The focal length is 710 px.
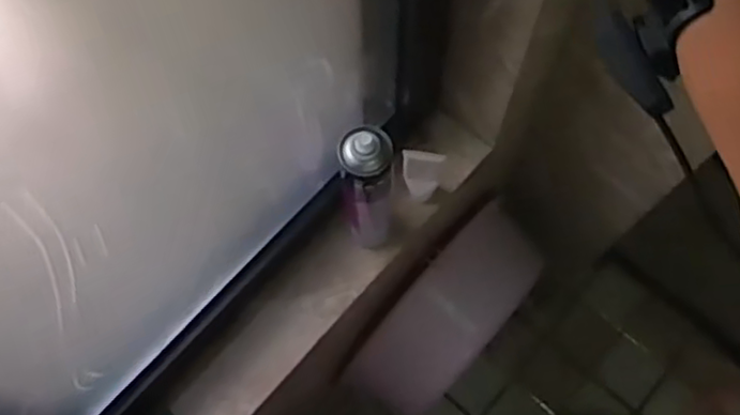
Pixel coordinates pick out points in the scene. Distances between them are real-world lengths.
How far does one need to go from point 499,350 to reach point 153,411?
3.414 feet

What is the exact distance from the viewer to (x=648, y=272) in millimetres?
1811

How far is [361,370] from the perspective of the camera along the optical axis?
138.7 centimetres

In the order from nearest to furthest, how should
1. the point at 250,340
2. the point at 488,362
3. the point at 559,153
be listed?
1. the point at 250,340
2. the point at 559,153
3. the point at 488,362

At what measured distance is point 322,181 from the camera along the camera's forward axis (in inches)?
40.26

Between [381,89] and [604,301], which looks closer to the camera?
[381,89]

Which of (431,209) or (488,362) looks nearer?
(431,209)

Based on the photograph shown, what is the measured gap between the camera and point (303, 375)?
5.847ft

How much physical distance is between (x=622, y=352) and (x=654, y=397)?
0.139 m

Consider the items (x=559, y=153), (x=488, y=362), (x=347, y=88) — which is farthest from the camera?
(x=488, y=362)

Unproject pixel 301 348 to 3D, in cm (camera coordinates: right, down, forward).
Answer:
(-9.8, 20.2, 103.2)

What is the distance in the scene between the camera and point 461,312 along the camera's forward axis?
1.331 m

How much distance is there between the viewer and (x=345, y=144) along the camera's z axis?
80.1 centimetres

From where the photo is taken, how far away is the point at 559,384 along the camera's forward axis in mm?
1865

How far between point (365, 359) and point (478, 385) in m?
0.569

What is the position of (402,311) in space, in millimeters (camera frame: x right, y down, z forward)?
(60, 193, 1333)

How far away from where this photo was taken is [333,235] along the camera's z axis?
104.4 centimetres

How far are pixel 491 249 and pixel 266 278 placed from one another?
455mm

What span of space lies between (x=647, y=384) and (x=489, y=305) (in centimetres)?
77.2

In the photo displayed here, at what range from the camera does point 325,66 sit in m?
0.746

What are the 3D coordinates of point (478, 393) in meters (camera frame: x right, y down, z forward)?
(0.276, 0.473, 1.838)

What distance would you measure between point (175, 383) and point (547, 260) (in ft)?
3.655
